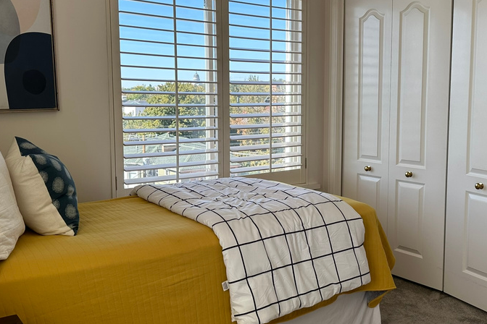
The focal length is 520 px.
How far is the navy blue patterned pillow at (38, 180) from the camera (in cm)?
181.9
